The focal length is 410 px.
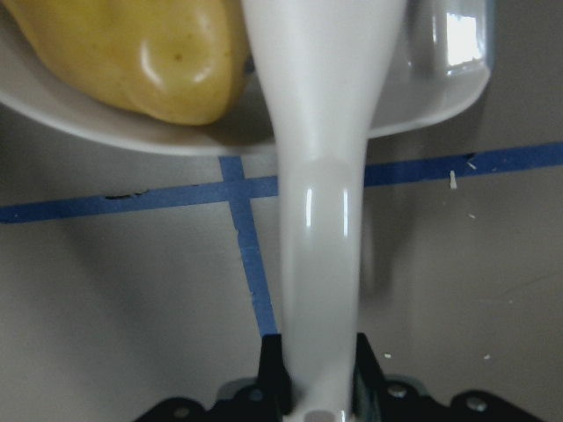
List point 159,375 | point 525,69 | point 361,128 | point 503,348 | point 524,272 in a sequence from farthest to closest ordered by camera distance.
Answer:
point 159,375, point 503,348, point 524,272, point 525,69, point 361,128

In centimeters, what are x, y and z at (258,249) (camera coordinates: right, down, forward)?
(-1.2, 1.8, 19.5)

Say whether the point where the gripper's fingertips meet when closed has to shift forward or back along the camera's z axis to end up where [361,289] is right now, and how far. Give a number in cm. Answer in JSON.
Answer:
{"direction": "forward", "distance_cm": 3.9}

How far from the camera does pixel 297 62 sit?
9.8 centimetres

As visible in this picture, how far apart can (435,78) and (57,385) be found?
0.279 m

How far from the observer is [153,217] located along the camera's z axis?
0.193 meters

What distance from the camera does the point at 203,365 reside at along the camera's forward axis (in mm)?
237

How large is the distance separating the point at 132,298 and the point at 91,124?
0.337 feet

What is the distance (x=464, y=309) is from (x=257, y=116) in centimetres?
13.6

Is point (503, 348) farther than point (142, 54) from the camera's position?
Yes

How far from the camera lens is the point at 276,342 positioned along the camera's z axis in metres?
0.147

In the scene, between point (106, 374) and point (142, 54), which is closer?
point (142, 54)

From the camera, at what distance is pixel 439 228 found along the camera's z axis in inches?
7.07

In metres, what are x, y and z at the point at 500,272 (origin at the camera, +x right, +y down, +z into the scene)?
(0.100, 0.028, 0.187)

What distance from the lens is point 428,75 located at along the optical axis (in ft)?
0.492

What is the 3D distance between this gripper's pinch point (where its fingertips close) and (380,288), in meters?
0.056

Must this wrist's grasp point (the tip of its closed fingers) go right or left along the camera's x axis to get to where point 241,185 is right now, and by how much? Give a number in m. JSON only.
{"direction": "left", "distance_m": 0.030}

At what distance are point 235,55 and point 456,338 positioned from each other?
17.6cm

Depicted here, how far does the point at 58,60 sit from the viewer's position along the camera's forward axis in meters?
0.121

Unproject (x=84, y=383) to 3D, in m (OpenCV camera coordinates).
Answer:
(-0.124, 0.108, 0.256)

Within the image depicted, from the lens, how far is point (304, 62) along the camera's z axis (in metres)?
0.097

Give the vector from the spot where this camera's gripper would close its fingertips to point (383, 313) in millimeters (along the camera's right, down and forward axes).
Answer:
(38, -7, 44)

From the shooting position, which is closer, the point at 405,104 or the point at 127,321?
the point at 405,104

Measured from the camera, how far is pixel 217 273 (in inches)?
8.05

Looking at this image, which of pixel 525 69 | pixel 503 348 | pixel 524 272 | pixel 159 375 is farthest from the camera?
pixel 159 375

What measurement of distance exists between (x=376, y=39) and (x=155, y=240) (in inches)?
5.62

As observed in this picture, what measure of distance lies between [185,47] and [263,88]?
0.077ft
